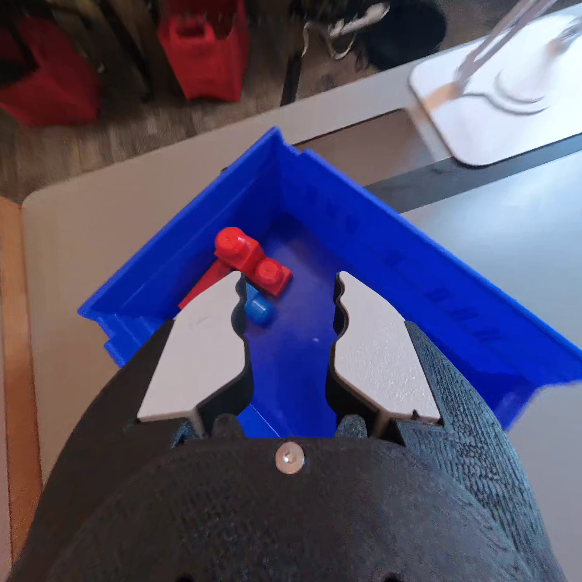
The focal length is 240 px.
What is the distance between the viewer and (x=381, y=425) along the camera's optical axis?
0.06 m

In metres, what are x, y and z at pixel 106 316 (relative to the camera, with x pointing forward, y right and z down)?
(0.195, -0.147, 0.020)

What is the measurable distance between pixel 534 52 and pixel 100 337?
0.63 meters

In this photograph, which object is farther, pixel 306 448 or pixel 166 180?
pixel 166 180

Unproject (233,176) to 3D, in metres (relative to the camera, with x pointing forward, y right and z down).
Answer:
(0.200, -0.047, -0.094)

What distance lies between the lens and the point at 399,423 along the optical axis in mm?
60

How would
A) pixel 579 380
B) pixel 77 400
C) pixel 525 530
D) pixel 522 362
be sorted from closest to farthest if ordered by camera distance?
pixel 525 530
pixel 579 380
pixel 522 362
pixel 77 400

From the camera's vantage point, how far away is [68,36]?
1459 millimetres

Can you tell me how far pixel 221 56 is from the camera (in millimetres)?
1069

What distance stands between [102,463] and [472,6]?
2150 millimetres

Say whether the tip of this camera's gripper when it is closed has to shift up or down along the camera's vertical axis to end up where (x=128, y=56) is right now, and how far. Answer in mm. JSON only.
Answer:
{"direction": "up", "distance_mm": 1331}

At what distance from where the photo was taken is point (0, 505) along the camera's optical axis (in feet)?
0.74

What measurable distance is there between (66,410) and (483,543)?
368 mm

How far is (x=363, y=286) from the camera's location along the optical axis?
0.369ft

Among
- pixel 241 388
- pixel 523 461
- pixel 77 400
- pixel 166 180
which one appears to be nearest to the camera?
pixel 241 388

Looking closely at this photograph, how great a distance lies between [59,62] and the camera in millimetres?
1132

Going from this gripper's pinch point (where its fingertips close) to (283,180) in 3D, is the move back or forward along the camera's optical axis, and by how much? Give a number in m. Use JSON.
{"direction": "forward", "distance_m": 0.099}

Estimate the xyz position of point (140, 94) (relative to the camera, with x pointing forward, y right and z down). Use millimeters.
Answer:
(1306, -806, -1049)

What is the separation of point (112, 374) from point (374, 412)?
12.11 inches

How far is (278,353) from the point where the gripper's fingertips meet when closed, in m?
0.14

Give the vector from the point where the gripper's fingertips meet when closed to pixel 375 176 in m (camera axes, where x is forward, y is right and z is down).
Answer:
(0.153, 0.103, -0.130)

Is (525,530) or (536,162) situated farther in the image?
(536,162)

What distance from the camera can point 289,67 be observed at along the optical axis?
129.3 centimetres

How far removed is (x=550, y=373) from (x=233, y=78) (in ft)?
5.00

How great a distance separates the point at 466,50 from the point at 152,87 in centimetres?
163.0

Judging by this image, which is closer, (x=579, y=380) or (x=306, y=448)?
(x=306, y=448)

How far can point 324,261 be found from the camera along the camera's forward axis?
278mm
